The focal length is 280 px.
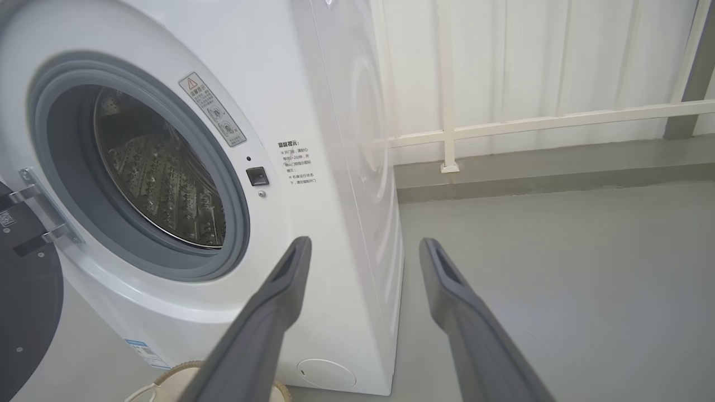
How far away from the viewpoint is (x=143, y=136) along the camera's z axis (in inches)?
20.64

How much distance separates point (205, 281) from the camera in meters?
0.440

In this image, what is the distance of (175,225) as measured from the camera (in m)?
0.521

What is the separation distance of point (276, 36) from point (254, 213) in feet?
0.660

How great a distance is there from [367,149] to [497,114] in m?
0.778

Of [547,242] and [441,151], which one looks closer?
[547,242]

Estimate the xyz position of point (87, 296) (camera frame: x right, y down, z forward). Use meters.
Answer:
(-0.512, 0.180, 0.504)

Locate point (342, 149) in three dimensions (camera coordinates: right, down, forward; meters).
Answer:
(-0.014, -0.056, 0.297)

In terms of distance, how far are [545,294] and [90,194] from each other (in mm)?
901

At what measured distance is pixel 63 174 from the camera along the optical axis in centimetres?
38.5

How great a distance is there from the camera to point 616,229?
73.4cm

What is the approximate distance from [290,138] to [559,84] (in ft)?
3.348

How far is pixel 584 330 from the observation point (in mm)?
521

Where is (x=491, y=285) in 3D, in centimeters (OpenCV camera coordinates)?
(33.1, 20.5, 66.6)

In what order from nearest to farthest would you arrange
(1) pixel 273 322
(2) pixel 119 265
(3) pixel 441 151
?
(1) pixel 273 322
(2) pixel 119 265
(3) pixel 441 151

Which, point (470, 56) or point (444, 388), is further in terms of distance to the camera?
point (470, 56)

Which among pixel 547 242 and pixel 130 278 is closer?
pixel 130 278

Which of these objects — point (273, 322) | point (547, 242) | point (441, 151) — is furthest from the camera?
point (441, 151)

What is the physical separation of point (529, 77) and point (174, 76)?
103.0cm

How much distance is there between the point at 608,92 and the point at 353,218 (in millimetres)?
1068

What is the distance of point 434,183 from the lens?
3.319 feet

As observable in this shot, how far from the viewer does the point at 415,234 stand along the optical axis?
89.4cm

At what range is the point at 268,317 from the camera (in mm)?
68
